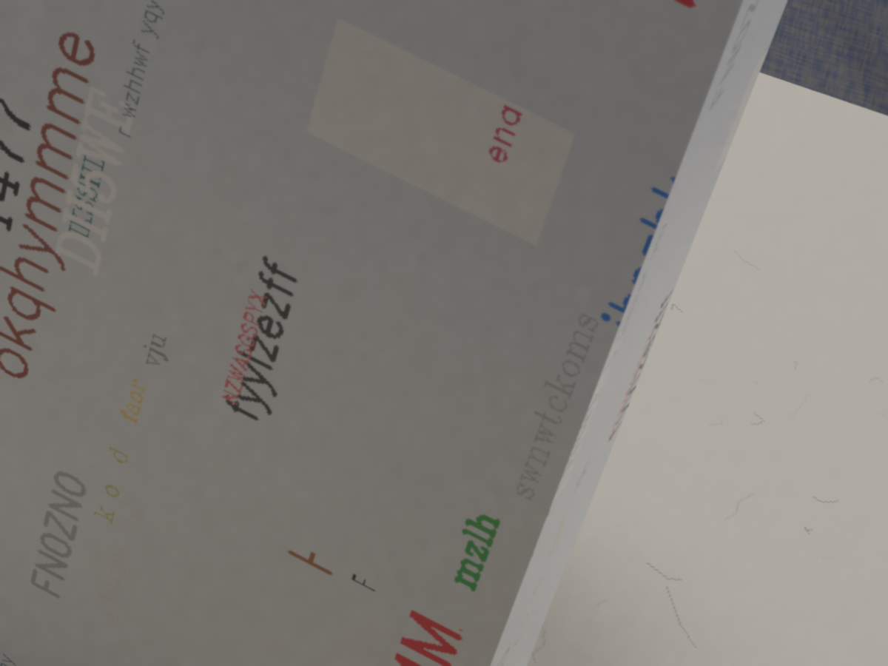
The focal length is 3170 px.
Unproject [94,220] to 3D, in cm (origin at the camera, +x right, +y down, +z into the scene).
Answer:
(-7.2, -2.3, 65.6)

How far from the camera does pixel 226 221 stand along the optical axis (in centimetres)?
64.1

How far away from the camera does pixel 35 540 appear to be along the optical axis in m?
0.720

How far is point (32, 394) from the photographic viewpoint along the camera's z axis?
0.693m

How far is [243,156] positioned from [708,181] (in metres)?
0.093

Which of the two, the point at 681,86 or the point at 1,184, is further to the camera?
the point at 1,184

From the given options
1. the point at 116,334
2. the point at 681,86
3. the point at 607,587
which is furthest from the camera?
the point at 607,587

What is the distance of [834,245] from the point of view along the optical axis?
0.949 metres

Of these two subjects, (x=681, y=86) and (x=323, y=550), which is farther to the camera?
(x=323, y=550)

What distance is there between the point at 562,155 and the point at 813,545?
28.4cm

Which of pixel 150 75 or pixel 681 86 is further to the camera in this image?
pixel 150 75

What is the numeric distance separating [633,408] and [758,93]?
0.526 feet

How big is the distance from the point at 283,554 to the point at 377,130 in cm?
11.8

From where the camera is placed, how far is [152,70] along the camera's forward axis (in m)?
0.627

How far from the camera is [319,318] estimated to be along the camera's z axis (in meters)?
0.645

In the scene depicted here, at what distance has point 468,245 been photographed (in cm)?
61.7

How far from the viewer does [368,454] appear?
2.166 ft

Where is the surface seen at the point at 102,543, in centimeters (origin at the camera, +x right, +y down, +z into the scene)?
(-7.7, 4.7, 71.1)

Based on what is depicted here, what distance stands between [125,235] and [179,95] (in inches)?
1.61

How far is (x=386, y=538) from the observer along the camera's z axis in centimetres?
67.2

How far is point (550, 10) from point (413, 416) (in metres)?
0.107

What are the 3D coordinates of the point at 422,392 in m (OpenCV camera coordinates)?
(-0.004, 0.012, 0.644)

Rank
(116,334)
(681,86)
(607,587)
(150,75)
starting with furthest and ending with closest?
(607,587)
(116,334)
(150,75)
(681,86)
